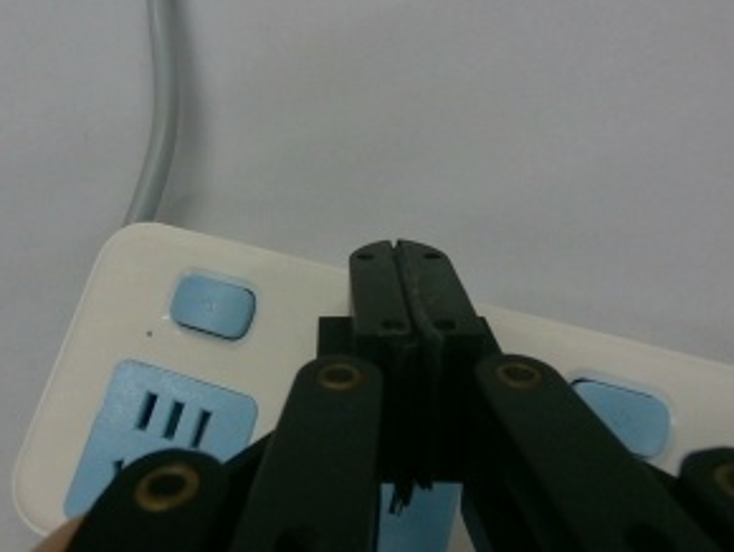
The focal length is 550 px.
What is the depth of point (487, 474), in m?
0.07
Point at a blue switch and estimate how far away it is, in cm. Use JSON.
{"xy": [216, 307], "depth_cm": 11.8}
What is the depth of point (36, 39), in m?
0.18
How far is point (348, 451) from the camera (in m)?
0.06
